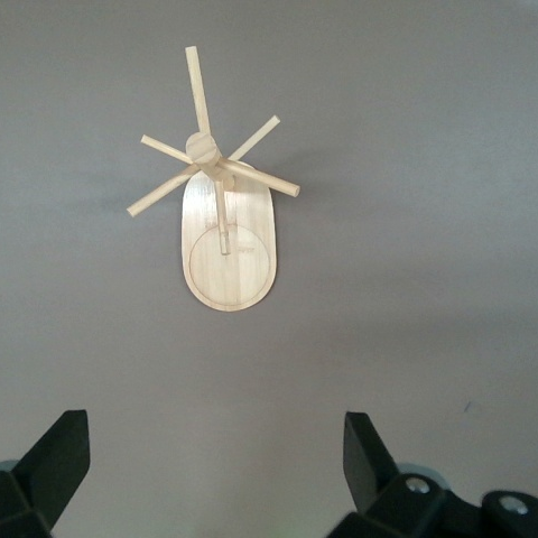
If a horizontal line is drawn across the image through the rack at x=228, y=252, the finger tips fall below it.
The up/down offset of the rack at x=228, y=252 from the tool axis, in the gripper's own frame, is 0.058 m up.
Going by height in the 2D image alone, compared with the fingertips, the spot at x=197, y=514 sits lower.
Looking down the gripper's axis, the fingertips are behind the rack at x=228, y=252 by 0.310 m.
